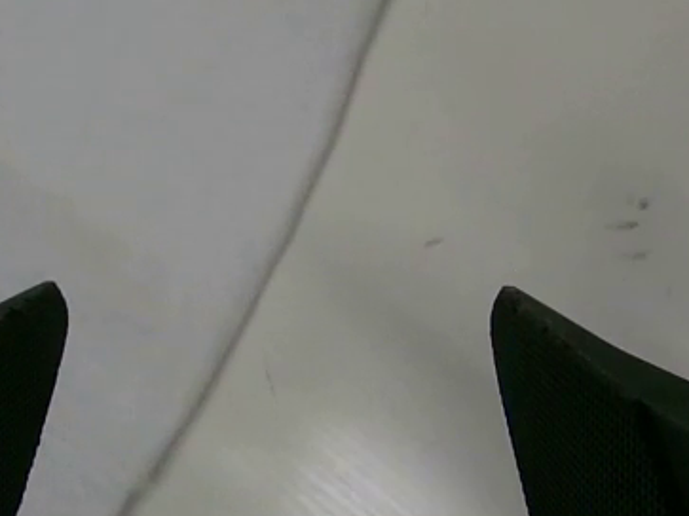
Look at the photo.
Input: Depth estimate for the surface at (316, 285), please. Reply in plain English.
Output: Somewhere near 336mm.
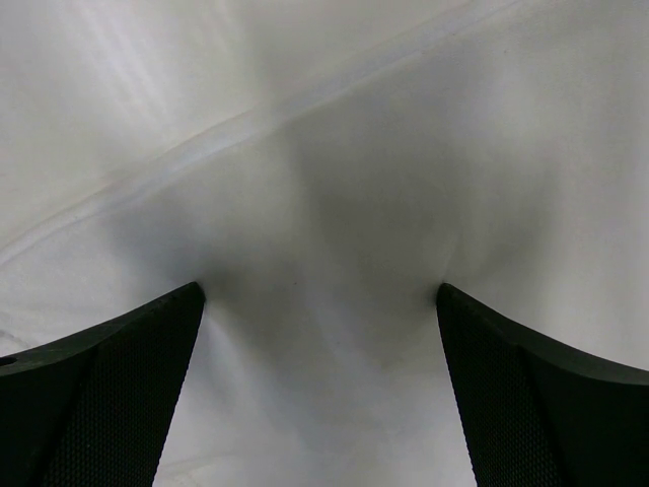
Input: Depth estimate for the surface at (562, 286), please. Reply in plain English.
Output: Somewhere near 146mm.
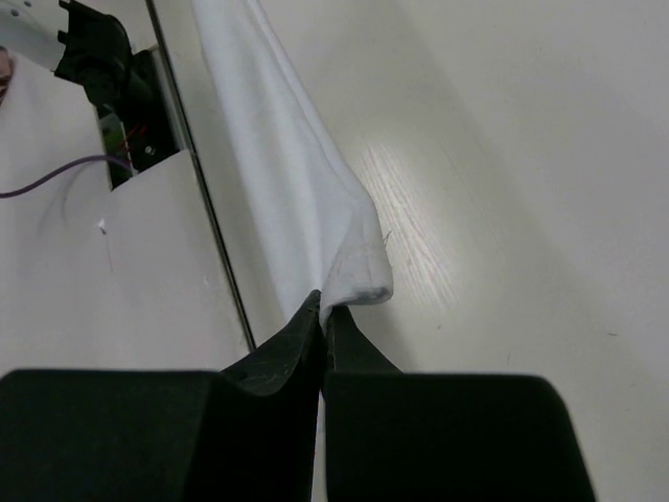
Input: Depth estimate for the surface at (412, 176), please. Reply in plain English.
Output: Somewhere near 476mm.
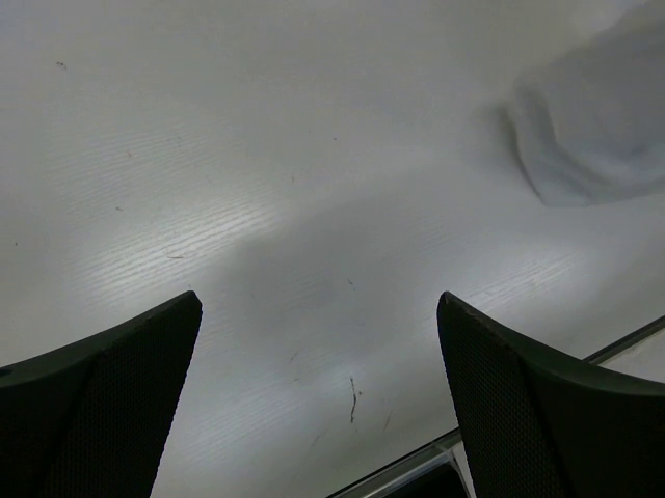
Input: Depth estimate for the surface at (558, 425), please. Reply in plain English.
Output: Somewhere near 67mm.
